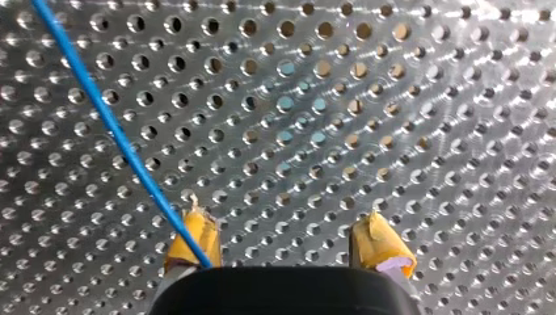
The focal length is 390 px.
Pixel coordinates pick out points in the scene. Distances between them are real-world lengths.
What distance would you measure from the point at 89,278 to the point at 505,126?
0.286 metres

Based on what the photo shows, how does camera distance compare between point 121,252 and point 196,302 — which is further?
point 121,252

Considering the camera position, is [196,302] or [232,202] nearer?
[196,302]

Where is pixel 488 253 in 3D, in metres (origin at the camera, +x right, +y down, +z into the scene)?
(0.134, 0.055, 0.255)

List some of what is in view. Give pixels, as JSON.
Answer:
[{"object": "cable", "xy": [112, 125]}]

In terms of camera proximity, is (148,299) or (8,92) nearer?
(8,92)

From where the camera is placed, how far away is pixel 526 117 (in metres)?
0.220

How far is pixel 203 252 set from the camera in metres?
0.118

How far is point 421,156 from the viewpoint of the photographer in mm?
232

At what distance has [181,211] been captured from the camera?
255mm

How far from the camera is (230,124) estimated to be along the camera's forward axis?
23.2cm

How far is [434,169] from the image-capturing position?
23.5 centimetres

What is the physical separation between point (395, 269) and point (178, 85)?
0.162 metres

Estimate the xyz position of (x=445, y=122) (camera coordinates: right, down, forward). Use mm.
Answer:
(94, -26, 226)

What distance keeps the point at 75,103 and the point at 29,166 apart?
0.182 ft

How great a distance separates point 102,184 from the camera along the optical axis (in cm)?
25.0

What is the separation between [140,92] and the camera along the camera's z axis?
22.7cm

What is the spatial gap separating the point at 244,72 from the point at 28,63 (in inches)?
4.83
